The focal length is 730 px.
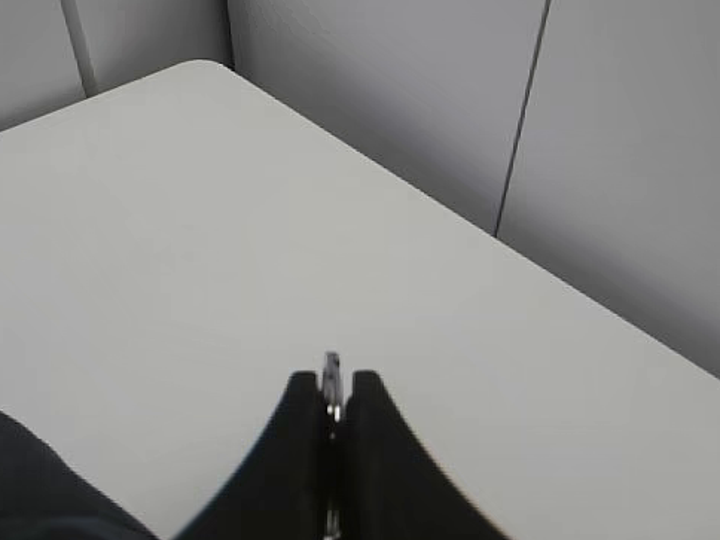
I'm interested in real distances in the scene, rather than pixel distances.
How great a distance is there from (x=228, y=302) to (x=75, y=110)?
290 mm

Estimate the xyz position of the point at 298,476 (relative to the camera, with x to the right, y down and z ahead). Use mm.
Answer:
(-7, 24, 85)

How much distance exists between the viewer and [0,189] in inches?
21.73

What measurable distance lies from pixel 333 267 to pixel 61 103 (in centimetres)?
33.0

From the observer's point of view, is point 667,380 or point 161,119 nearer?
point 667,380

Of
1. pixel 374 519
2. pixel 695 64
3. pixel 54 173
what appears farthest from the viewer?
pixel 54 173

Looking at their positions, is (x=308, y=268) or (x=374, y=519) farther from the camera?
(x=308, y=268)

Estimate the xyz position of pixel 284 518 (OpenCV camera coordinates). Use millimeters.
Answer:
(-8, 26, 76)

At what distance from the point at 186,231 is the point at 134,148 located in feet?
0.406

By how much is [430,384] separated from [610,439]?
103mm

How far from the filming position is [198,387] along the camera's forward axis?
1.373 ft

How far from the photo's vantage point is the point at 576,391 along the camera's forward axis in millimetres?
433

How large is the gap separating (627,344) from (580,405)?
0.201ft

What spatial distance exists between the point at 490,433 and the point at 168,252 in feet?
0.816

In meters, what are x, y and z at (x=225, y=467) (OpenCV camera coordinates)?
(-0.070, 0.103, 0.380)

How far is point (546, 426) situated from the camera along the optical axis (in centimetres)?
41.5

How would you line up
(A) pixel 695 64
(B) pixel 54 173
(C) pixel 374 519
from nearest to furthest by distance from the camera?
1. (C) pixel 374 519
2. (A) pixel 695 64
3. (B) pixel 54 173

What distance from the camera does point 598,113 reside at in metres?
0.469

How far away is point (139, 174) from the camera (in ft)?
1.875

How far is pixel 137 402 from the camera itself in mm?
407

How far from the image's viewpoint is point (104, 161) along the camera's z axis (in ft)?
1.917

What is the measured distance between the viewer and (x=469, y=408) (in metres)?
0.421

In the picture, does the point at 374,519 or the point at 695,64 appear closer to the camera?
the point at 374,519
